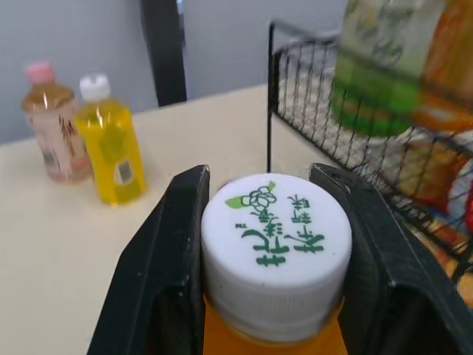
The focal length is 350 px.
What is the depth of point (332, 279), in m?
0.064
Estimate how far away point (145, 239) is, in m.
0.067
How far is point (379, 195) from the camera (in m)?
0.077
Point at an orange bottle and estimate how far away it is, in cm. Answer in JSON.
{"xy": [471, 52], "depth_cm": 24.3}
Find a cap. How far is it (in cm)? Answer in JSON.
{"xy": [277, 234], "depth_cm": 6.9}
